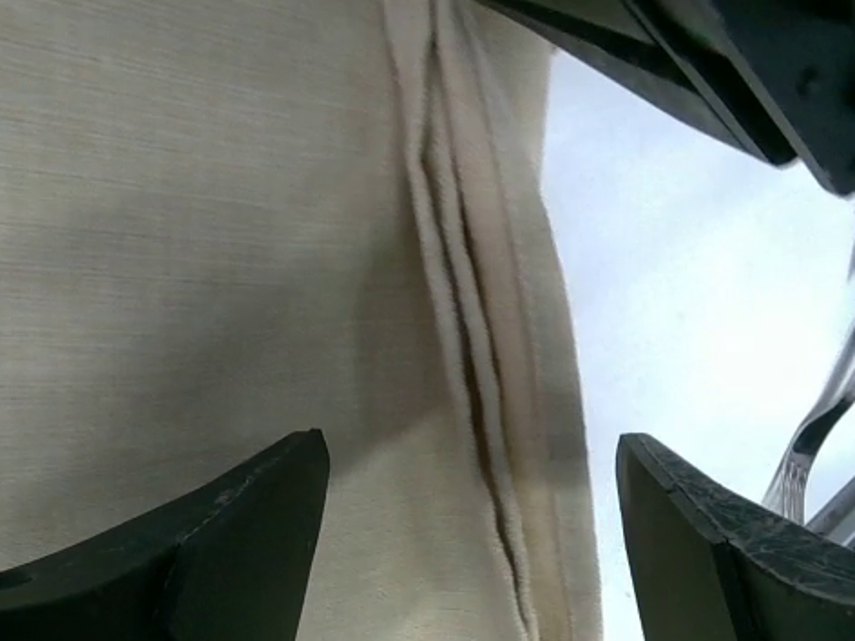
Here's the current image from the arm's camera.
The side offset from the fingertips to the plain beige-tan cloth napkin seen at [229, 212] works out to 4.6 cm to the left.
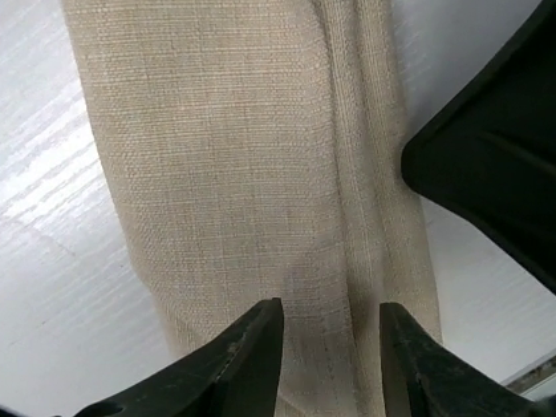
The side offset from the fingertips to the cloth seen at [235, 60] works out to 2.7 cm to the left.
